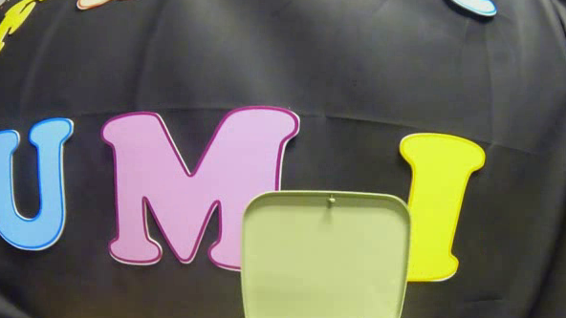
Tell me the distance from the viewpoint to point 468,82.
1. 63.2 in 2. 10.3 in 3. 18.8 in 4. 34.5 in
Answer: 3
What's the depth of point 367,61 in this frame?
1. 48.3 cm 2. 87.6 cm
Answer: 1
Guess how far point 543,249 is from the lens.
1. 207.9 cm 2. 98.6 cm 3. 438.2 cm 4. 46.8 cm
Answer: 4
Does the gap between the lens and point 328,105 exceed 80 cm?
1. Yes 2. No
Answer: 2
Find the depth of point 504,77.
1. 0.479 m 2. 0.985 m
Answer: 1
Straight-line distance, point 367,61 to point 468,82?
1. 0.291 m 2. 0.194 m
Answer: 2
